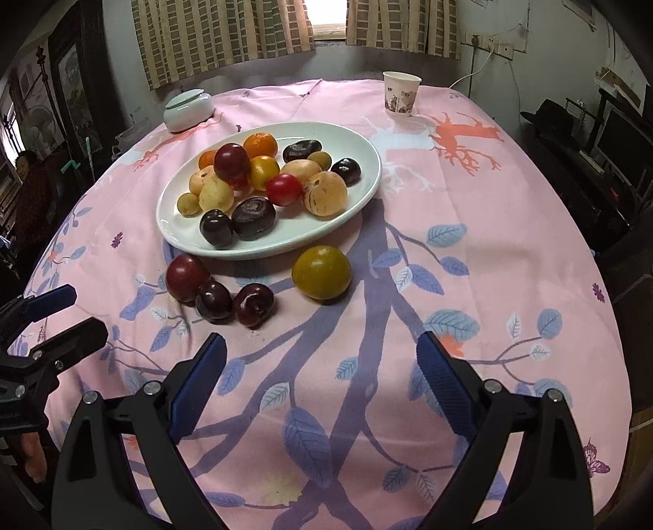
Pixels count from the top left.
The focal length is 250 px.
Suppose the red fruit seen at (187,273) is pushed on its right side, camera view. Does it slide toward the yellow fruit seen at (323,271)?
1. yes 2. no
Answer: 2.
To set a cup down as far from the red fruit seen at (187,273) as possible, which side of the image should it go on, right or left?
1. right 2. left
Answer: 1.
